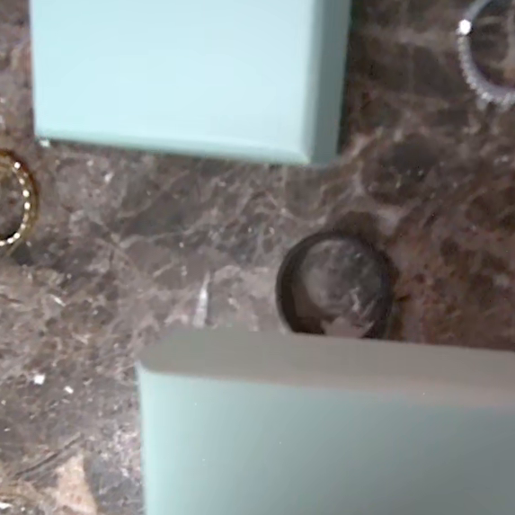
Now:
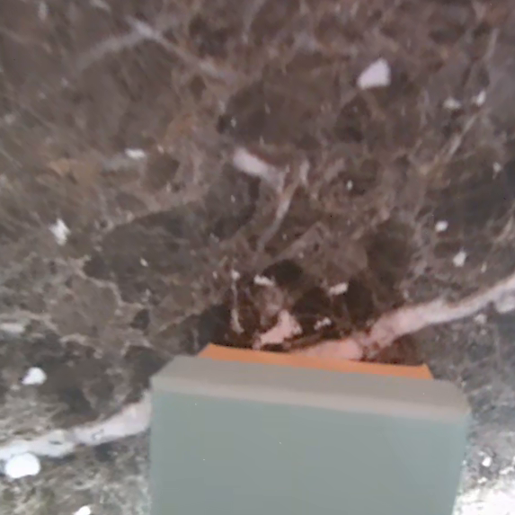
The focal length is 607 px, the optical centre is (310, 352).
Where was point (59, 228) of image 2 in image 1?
out of view
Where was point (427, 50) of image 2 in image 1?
out of view
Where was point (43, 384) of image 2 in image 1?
out of view
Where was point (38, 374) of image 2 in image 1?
out of view
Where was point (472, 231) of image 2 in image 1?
out of view
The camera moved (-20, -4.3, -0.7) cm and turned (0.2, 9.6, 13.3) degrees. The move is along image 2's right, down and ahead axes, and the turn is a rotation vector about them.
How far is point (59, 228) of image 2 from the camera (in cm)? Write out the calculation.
Same point in image 1: out of view, so can't triangulate
Depth by eye ≈ 12.9 cm
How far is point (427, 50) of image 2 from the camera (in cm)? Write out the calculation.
Same point in image 1: out of view, so can't triangulate
Depth by eye ≈ 11.7 cm
